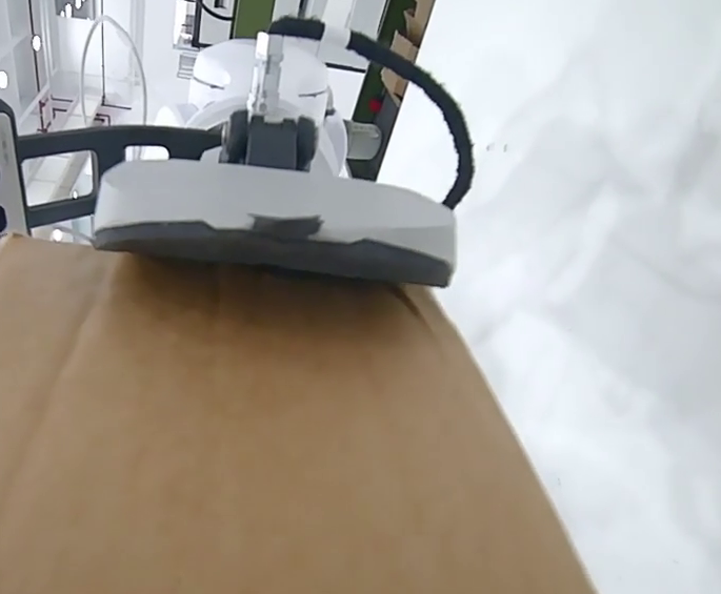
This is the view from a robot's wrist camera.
Prompt: Give the depth of the point at (692, 423) relative to the camera. Give it in cm.
Response: 23 cm or so.

Prompt: Give the depth of the point at (363, 241) relative to the camera. Give it in cm.
Response: 9 cm or so.

Prompt: Give the depth of the point at (483, 58) relative to the camera. Give it in cm.
Response: 41 cm or so.

Prompt: Give the depth of the point at (452, 161) relative to the camera. Give it in cm.
Response: 44 cm or so.

Prompt: Give the depth of the point at (568, 310) relative to the camera. Give it in cm.
Response: 30 cm or so.

